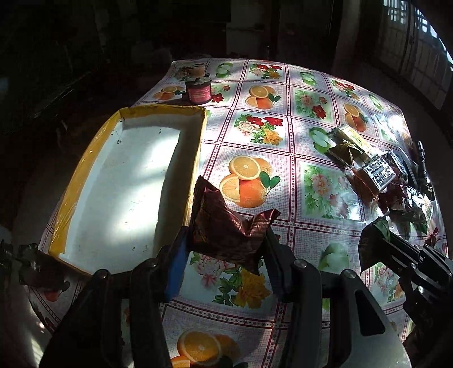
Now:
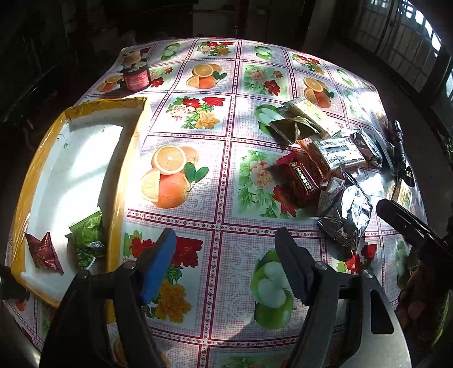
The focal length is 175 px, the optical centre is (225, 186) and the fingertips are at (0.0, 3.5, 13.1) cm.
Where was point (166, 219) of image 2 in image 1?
[248, 216]
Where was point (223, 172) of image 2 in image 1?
[292, 181]
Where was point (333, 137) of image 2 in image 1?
[373, 160]
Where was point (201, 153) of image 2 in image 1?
[272, 165]
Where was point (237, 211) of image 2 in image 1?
[305, 213]
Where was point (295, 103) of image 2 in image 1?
[342, 129]
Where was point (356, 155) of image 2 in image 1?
[390, 174]
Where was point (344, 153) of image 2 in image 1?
[382, 172]
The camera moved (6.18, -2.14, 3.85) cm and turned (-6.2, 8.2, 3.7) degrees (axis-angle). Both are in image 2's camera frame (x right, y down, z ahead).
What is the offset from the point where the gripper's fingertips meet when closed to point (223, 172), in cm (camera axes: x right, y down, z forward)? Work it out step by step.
In image 1: (292, 181)
Lens distortion: too large to triangulate
Estimated depth ≈ 20.7 cm
Right of the camera = (x − centre x) × depth ÷ focal length = (223 − 225) × 20.7 ÷ 175 = -0.2 cm
Down from the camera = (y − centre y) × depth ÷ focal length = (172 − 186) × 20.7 ÷ 175 = -1.7 cm
Offset = (right, down, depth) − fingertips = (-0.2, -1.7, 20.7) − (0.0, 3.5, 13.1) = (-0.2, -5.2, 7.6) cm
If I closed now, would that point be between the fingertips? no
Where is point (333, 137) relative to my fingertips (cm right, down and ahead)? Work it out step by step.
In image 1: (373, 160)
Lens distortion: too large to triangulate
Estimated depth ≈ 23.4 cm
Right of the camera ≈ 17.5 cm
Down from the camera ≈ -7.9 cm
Offset = (right, down, depth) − fingertips = (17.5, -7.9, 23.4) − (0.0, 3.5, 13.1) = (17.5, -11.4, 10.3) cm
If I closed now, would that point be between the fingertips? no
